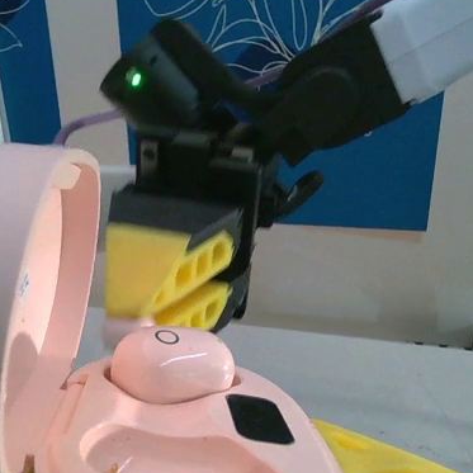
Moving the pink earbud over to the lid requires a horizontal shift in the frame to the left.
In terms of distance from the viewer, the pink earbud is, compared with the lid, farther.
